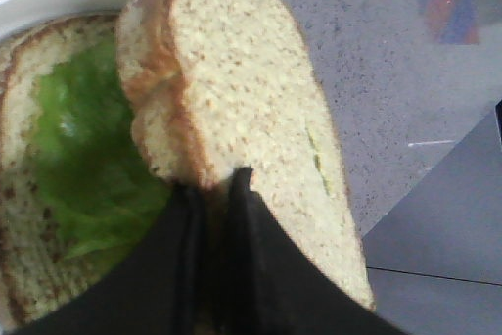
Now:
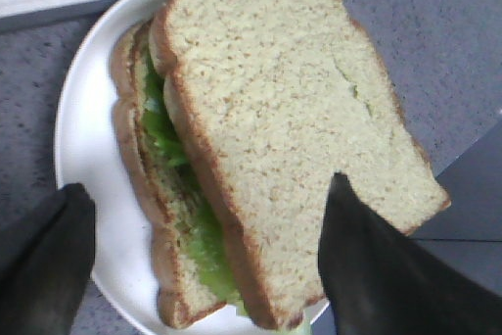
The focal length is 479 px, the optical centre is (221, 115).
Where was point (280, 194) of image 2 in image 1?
hidden
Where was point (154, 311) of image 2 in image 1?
out of view
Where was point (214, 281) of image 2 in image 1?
out of view
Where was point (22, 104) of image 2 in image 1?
out of view
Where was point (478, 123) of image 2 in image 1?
[408, 178]
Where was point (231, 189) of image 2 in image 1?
hidden
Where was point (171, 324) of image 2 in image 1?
out of view
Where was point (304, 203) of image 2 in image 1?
hidden
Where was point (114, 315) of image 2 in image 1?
out of view
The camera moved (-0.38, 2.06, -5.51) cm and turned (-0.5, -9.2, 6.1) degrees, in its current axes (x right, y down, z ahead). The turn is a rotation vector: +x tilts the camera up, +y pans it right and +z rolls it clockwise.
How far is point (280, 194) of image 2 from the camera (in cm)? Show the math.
In image 1: hidden, so can't triangulate
Estimated depth ~ 19.1 cm
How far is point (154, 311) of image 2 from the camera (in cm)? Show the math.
In image 1: out of view, so can't triangulate
Estimated depth ~ 20.9 cm
